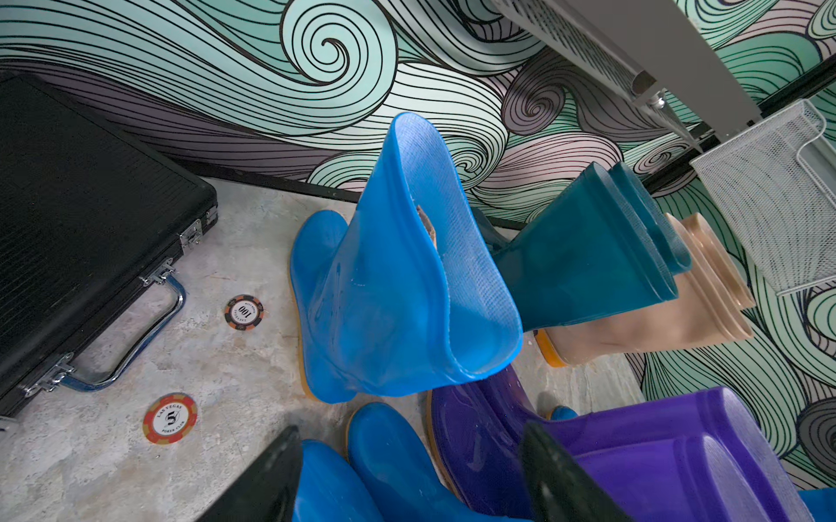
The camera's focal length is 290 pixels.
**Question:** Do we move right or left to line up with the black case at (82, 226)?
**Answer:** left

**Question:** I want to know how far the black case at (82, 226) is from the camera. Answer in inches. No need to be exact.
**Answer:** It's about 10 in away.

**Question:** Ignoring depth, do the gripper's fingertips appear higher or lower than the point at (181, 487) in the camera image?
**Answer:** The gripper's fingertips are higher in the camera image.

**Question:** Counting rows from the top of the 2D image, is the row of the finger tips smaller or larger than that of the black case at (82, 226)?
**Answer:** The row number is larger for the finger tips.

